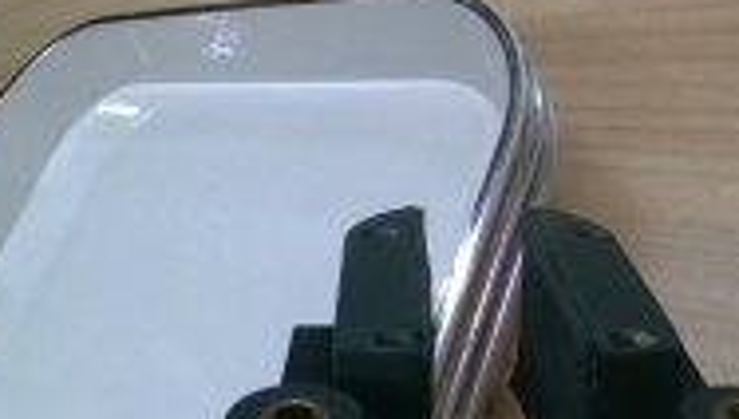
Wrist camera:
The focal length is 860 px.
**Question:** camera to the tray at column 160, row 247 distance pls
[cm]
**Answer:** 20.1 centimeters

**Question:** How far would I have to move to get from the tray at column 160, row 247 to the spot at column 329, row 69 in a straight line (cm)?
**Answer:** 5.7 centimeters

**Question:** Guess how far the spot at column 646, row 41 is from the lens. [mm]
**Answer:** 163 millimeters

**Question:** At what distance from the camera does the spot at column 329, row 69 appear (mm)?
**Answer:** 191 millimeters

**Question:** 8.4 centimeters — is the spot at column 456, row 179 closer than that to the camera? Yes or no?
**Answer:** no

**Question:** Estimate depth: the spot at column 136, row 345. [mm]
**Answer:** 189 millimeters

